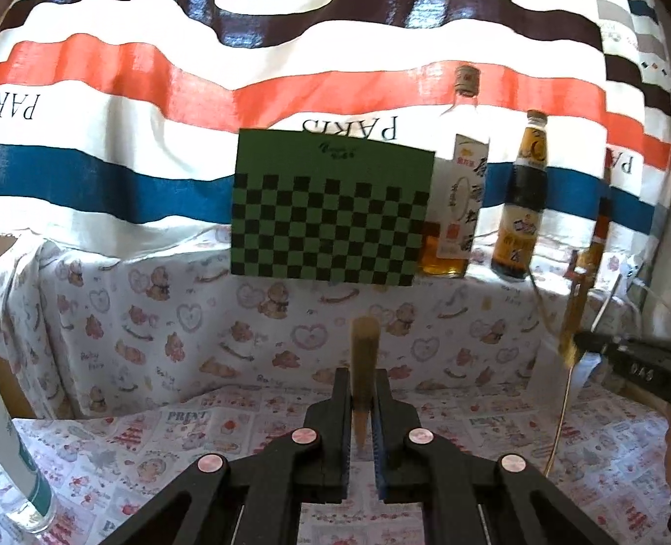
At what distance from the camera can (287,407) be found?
30.2 cm

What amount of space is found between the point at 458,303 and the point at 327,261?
159 millimetres

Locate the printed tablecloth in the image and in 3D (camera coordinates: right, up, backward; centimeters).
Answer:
(161, 443), at (-18.3, -16.9, -23.6)

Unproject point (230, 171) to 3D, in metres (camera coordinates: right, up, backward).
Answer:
(-0.117, 0.114, -0.312)

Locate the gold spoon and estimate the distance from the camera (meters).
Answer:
(572, 349), 0.199 meters

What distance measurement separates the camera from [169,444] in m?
0.237

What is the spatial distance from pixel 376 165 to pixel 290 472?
0.237 m

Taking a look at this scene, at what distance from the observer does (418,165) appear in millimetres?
249

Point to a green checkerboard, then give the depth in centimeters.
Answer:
(331,212), 25.6 centimeters

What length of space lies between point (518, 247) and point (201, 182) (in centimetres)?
39.6

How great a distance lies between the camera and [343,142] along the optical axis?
237 millimetres

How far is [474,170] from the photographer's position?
0.293 metres

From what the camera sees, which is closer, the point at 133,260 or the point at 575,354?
the point at 575,354

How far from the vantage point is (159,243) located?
0.303m

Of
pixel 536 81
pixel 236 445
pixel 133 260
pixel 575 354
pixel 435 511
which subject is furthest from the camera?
pixel 536 81

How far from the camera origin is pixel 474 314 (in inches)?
12.83

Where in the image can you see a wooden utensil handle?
(364, 359)

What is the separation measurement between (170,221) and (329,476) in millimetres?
333

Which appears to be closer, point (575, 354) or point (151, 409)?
point (575, 354)

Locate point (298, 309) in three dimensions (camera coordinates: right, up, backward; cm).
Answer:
(-3.6, -3.6, -29.6)

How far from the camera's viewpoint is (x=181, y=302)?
0.954ft
